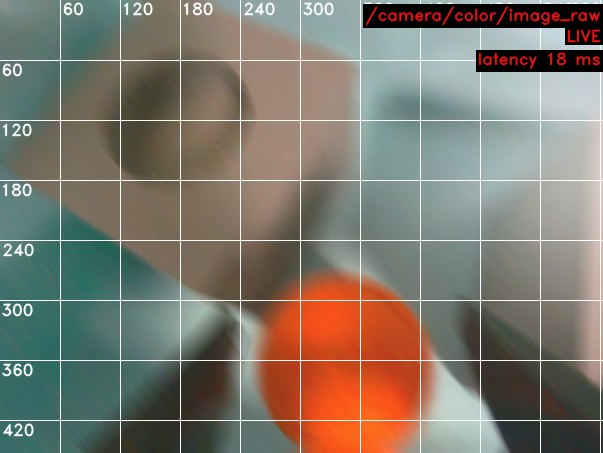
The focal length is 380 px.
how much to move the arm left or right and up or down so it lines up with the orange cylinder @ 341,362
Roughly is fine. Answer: 0 centimeters right, 1 centimeter down
